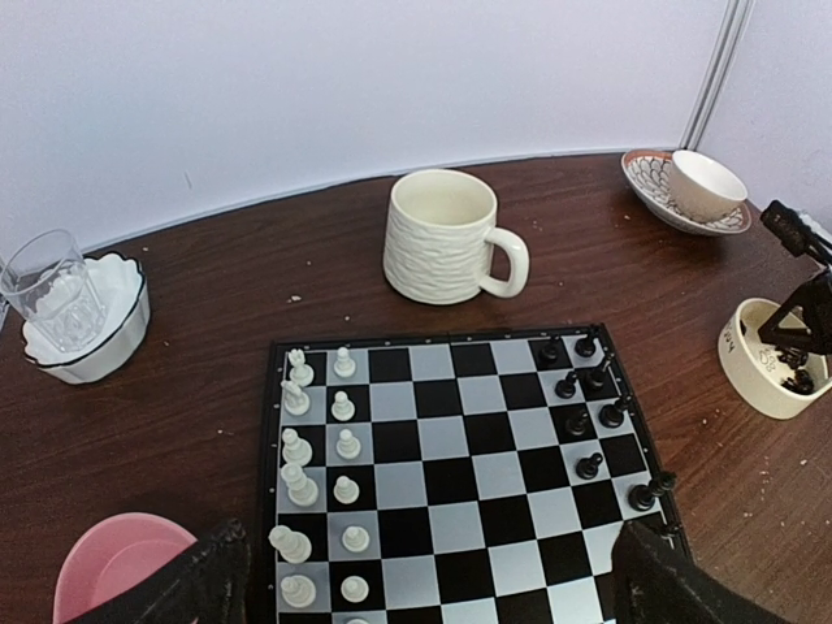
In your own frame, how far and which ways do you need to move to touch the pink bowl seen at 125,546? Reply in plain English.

Your fingertips get to the pink bowl seen at 125,546 if you move the hand 20.3 cm to the left, 13.8 cm down and 7.2 cm forward.

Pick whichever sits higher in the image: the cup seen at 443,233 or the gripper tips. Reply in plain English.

The cup seen at 443,233 is higher in the image.

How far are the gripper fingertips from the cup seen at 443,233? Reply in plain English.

Straight-line range from the fingertips to the cup seen at 443,233: 26.9 cm.

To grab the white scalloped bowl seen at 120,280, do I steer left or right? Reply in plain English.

Compared with the jaws, the white scalloped bowl seen at 120,280 is off to the left.

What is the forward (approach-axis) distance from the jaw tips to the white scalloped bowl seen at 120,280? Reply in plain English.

The fingertips would draw level with the white scalloped bowl seen at 120,280 after a forward move of 27.2 cm.

